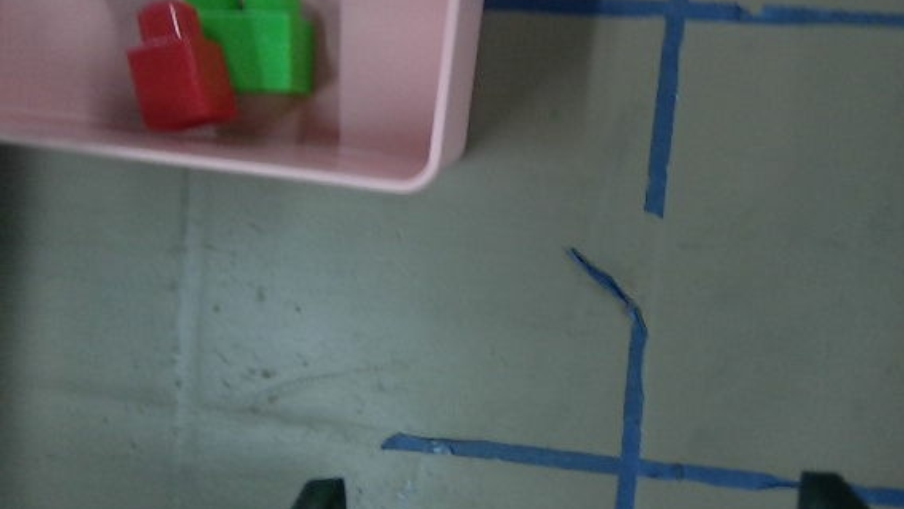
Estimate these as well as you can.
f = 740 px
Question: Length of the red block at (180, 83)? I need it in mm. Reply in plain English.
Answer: The length of the red block at (180, 83) is about 60 millimeters.

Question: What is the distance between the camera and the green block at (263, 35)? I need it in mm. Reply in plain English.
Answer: The depth at the green block at (263, 35) is 356 millimeters.

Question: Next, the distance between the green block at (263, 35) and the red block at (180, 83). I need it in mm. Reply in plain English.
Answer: The green block at (263, 35) and the red block at (180, 83) are 46 millimeters apart.

